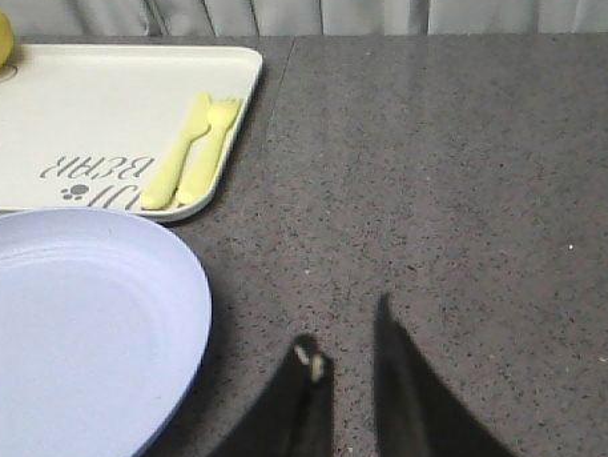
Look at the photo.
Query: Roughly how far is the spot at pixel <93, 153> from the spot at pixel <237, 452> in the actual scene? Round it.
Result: About 50 cm.
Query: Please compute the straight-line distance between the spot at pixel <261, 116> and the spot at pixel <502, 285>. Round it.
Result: About 27 cm.
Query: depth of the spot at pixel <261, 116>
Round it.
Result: About 58 cm.
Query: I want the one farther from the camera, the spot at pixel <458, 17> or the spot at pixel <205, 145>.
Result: The spot at pixel <458, 17>.
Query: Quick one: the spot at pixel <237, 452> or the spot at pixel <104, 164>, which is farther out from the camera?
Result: The spot at pixel <104, 164>.
